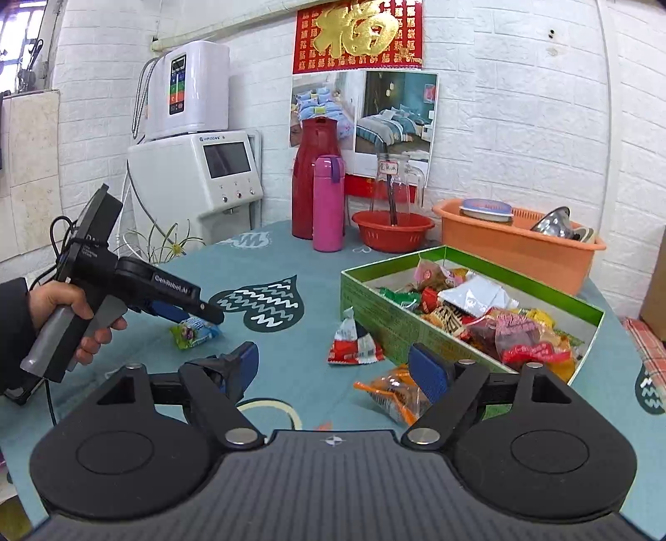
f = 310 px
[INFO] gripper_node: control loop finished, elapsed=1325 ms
Please estimate how far the orange basin at (516, 246) lies from the orange packet at (391, 391). A rough figure will do. Reply in plain English. Taking depth into account, the orange basin at (516, 246) and the orange packet at (391, 391) are 32 centimetres apart.
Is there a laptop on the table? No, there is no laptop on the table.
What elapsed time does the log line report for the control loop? 1325 ms
Report the point-to-point distance between the surface at (165, 48) and the surface at (308, 351). A rough figure will do. Reply in plain English. The 3D distance between the surface at (165, 48) and the surface at (308, 351) comes to 119 centimetres.
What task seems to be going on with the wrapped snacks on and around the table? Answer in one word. Sorting
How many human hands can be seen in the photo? One hand
Checking: how far is the red bowl at (391, 229) from my camera right now? A rough figure will do. Reply in plain English. The depth of the red bowl at (391, 229) is 58 centimetres.
